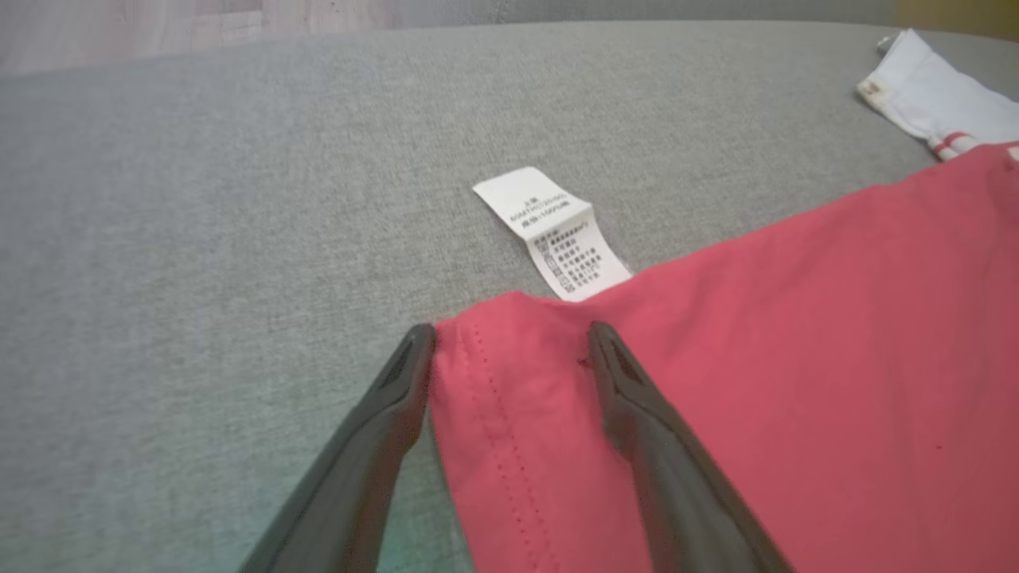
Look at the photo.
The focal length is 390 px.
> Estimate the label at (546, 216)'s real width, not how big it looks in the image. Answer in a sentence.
That'd be about 2.8 centimeters.
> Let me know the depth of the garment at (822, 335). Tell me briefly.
12.4 centimeters, roughly.
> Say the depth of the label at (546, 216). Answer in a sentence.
I'd say 13.6 centimeters.
